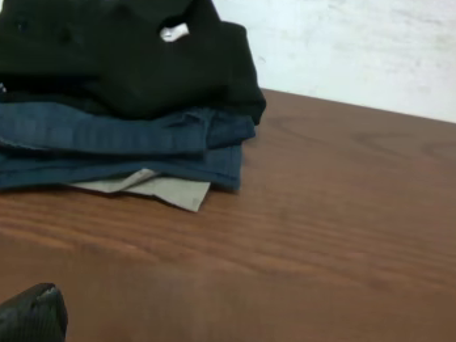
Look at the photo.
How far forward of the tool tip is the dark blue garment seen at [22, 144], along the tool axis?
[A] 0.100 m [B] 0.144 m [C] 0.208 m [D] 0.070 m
[C] 0.208 m

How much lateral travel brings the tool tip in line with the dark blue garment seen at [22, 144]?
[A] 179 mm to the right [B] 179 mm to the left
[B] 179 mm to the left

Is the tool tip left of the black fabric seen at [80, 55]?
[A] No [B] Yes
[A] No

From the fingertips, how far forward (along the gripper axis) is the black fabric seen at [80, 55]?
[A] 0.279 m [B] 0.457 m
[A] 0.279 m

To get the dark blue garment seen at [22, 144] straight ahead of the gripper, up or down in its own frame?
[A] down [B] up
[A] down

